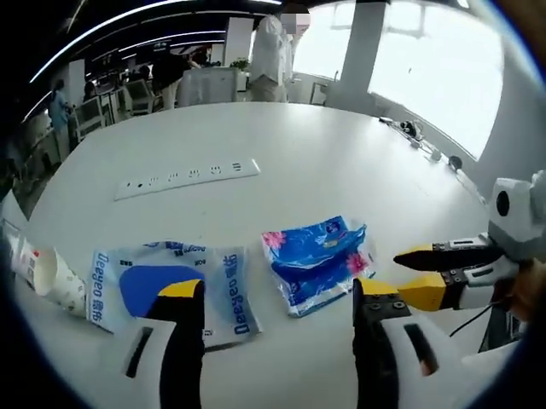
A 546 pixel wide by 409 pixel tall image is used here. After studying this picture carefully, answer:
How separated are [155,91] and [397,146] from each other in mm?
2728

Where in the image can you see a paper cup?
[60,281]

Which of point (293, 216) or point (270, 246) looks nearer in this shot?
point (270, 246)

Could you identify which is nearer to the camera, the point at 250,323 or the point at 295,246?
the point at 250,323

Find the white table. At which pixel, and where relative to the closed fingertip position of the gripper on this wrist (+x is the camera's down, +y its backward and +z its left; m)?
[341,154], offset (-0.180, -0.331, -0.174)

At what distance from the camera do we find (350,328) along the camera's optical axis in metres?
0.153

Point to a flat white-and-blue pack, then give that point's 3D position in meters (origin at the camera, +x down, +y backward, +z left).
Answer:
(142, 285), at (0.093, -0.141, 0.151)

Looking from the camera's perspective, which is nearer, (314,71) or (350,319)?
(350,319)

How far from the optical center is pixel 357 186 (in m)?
0.355

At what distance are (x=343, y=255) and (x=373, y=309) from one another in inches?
6.01

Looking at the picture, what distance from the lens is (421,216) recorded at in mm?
317

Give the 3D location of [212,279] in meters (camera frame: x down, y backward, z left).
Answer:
(0.083, -0.173, 0.071)

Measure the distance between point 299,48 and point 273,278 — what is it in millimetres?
4422

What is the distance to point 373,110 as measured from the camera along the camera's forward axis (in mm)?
1692

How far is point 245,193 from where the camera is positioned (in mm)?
290

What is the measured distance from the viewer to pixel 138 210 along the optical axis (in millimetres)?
228

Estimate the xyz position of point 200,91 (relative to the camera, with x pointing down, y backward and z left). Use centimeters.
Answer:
(-84.5, -108.8, 59.0)

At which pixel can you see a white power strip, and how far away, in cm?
(188, 178), 29.9 cm

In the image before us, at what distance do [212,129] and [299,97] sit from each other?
127.96 inches

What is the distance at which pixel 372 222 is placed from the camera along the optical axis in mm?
281

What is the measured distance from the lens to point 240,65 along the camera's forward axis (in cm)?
260.3
